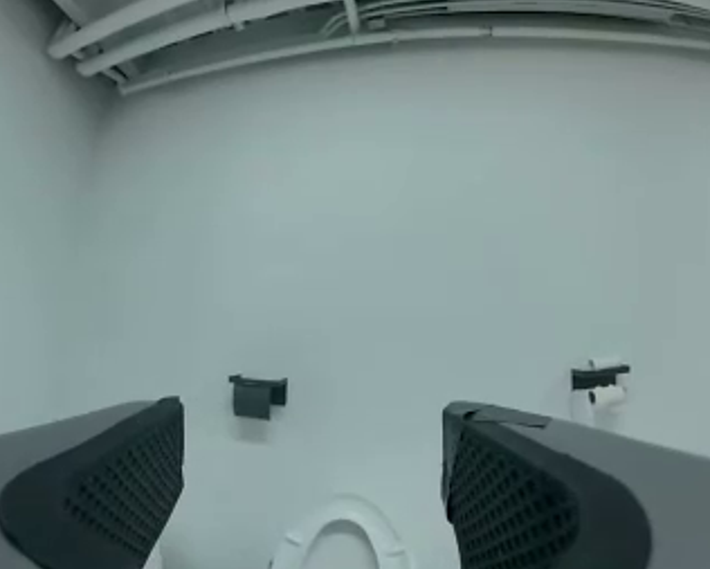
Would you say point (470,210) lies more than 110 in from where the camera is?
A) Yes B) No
B
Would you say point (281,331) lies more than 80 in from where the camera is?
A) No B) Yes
A
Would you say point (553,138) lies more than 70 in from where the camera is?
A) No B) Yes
A
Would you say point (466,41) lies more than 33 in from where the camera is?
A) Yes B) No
A
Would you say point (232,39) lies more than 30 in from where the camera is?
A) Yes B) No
A
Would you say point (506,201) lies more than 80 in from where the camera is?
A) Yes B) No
B
